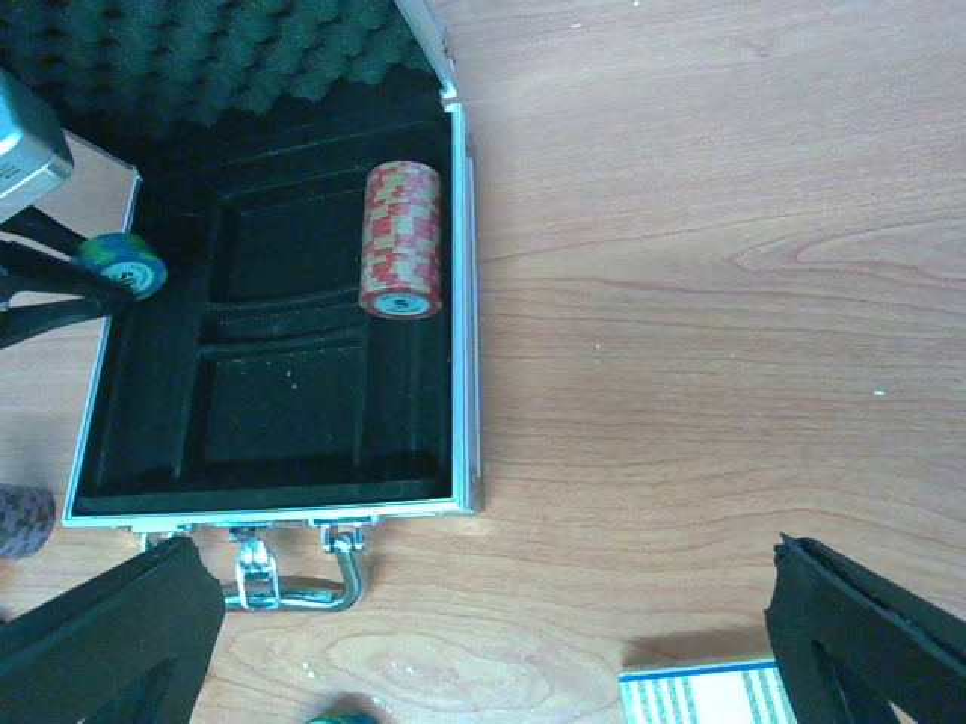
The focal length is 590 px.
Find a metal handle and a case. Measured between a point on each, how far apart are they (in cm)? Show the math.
Metal handle: at (260, 589), depth ≈ 26.7 cm
Case: at (257, 406), depth ≈ 30.8 cm
Offset in the image plane ≈ 8.2 cm
Depth offset = 30.8 − 26.7 = 4.1 cm
Total distance = √(offset in the image plane² + depth offset²) = √(8.2² + 4.1²) = 9.2 cm
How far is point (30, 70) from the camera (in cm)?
27.9
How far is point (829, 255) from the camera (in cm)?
26.2
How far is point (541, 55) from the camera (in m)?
0.343
